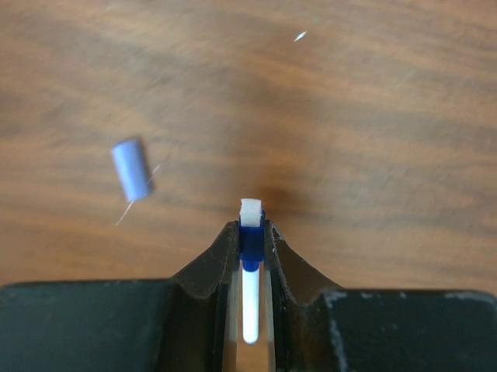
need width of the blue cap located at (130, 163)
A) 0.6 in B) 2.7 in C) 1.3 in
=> A)
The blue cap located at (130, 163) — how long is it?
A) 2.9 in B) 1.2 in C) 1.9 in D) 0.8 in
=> B)
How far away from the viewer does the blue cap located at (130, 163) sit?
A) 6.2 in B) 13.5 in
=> A)
